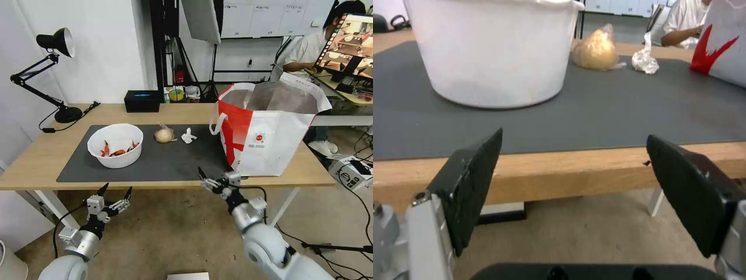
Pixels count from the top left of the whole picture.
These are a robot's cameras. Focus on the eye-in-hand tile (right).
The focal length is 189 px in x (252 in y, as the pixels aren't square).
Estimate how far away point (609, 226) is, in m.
1.169
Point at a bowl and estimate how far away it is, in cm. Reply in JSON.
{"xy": [493, 51], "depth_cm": 18.4}
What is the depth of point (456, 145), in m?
0.165
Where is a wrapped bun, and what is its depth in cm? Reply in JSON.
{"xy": [595, 51], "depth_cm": 38.4}
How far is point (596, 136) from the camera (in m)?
0.200
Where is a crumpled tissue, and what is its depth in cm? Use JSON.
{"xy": [645, 60], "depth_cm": 41.9}
